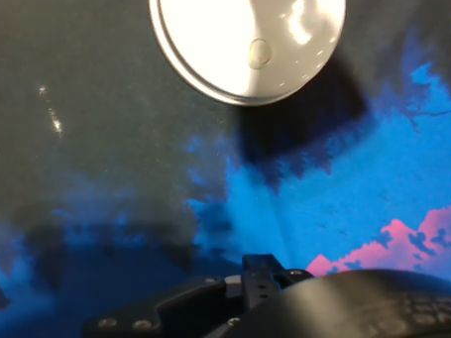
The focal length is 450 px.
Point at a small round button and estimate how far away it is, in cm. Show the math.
Position in the image: (259, 49)
Opposite edges: (258, 69), (261, 38)
Size in the image = √((261 - 258)² + (69 - 38)²) = 31 px
Real size ≈ 2.1 cm
Distance from the camera = focal length · real size / size in the image = 450 · 2.1 / 31 = 30.5 cm
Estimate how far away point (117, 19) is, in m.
0.305
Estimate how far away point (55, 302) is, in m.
0.290
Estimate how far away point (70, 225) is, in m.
0.294
